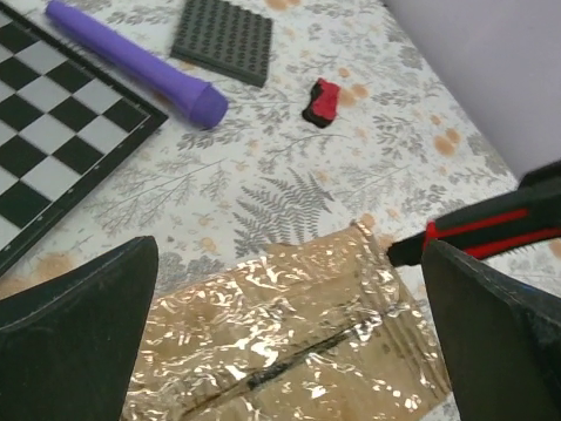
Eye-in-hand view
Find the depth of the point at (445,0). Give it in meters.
0.810 meters

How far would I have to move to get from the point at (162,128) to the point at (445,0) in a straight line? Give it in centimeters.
59.4 centimeters

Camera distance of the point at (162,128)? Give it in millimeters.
524 millimeters

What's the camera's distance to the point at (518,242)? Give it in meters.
0.245 meters

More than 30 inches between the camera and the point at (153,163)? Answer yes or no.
no

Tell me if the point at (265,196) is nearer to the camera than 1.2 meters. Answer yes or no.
yes

